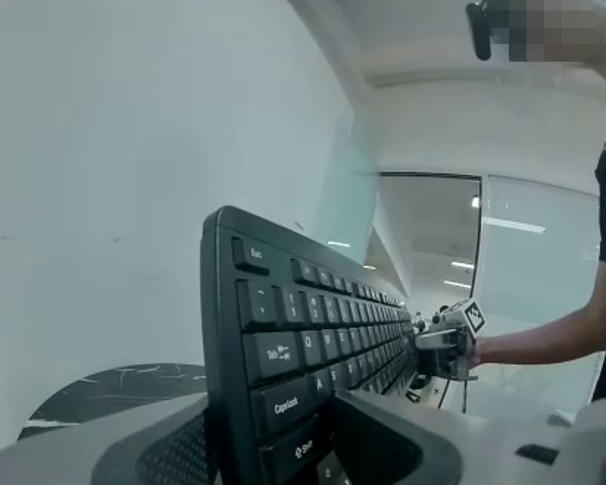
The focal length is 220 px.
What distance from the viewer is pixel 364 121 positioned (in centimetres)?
183.5

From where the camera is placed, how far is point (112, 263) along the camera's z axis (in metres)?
0.454

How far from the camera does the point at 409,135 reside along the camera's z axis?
2.023m

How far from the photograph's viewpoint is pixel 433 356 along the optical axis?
0.372m

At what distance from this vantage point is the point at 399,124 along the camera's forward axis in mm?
2105

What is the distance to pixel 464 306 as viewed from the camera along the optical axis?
0.392m

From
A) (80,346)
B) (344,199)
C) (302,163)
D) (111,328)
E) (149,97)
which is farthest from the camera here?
(344,199)

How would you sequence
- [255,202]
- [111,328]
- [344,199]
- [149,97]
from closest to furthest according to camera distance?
[111,328] → [149,97] → [255,202] → [344,199]

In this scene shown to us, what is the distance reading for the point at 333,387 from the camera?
0.341 ft

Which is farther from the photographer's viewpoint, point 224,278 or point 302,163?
point 302,163

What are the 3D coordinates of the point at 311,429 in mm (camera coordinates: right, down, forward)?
(6, 90, 84)

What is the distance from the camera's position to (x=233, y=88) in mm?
747

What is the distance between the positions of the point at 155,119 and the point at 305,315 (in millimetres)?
708

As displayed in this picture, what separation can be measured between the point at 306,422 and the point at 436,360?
41.7 cm

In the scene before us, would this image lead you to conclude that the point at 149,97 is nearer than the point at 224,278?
No

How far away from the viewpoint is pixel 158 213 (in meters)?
0.563

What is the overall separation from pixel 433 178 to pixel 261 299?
2.242 metres

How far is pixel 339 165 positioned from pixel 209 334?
1513 millimetres

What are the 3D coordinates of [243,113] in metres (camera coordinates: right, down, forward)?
(-0.215, -0.499, 0.802)

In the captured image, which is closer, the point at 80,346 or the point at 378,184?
the point at 80,346

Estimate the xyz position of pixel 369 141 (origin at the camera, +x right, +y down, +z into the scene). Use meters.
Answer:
(0.601, -0.916, 1.966)

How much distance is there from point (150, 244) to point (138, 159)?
0.780 ft

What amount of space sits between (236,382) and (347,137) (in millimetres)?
1732
